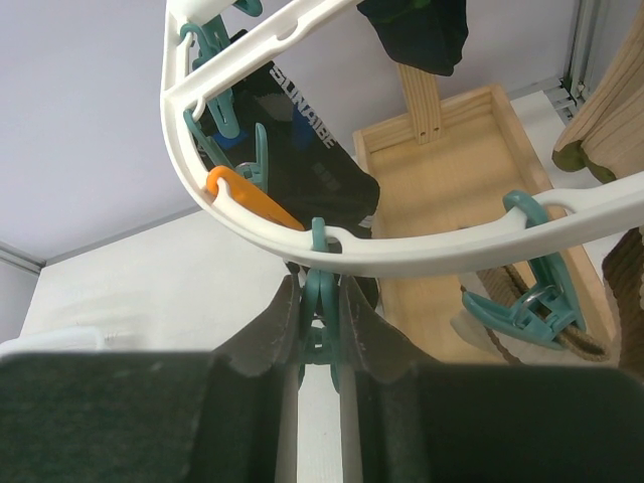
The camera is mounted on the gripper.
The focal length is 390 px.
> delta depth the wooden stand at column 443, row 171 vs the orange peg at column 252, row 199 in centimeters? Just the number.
46.2
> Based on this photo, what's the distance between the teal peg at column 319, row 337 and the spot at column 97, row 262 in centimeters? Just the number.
91.2
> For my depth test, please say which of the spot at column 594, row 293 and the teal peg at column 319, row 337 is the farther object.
spot at column 594, row 293
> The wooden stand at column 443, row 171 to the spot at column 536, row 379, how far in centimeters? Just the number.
63.7
